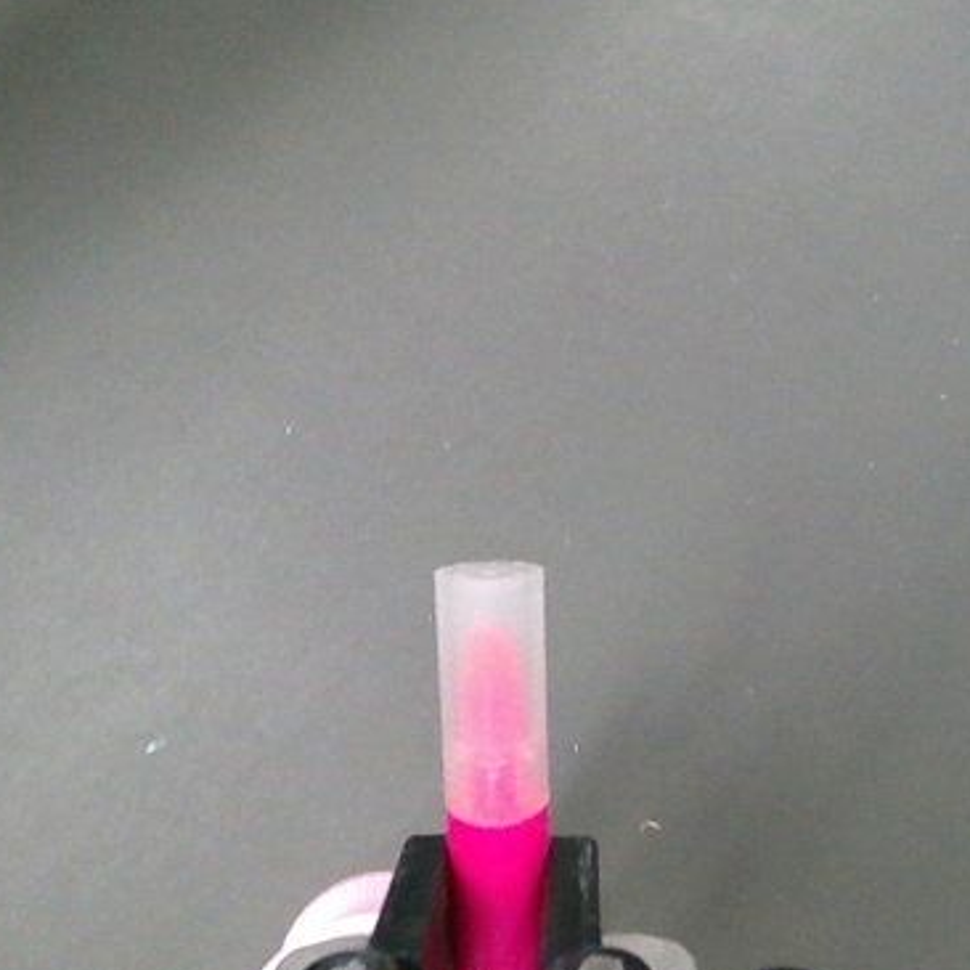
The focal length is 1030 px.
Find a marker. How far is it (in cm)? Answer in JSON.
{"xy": [499, 865], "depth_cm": 14.7}
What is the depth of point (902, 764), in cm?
44.9
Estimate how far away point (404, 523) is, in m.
0.43
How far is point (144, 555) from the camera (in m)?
0.41
